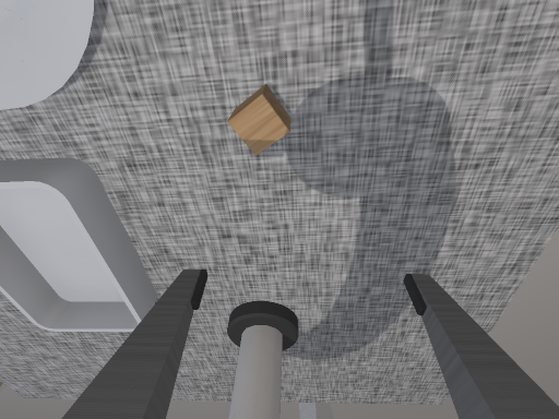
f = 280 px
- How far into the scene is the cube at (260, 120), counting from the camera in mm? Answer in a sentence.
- The cube at (260, 120) is at a depth of 181 millimeters.
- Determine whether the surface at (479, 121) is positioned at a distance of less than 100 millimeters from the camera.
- no
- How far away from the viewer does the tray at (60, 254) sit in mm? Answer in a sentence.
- The tray at (60, 254) is at a depth of 303 millimeters.
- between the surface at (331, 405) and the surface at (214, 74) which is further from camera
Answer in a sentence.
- Of the surface at (331, 405) and the surface at (214, 74), the camera is farther from the surface at (331, 405).
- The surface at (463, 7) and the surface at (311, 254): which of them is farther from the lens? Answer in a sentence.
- Between the surface at (463, 7) and the surface at (311, 254), the greater distance from the camera belongs to the surface at (311, 254).
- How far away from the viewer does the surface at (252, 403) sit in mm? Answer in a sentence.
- The estimated depth of the surface at (252, 403) from the camera is 269 millimeters.
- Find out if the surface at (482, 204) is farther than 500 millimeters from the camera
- no
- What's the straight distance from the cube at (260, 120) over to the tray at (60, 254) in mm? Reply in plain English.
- Straight-line distance, the cube at (260, 120) to the tray at (60, 254): 276 millimeters.
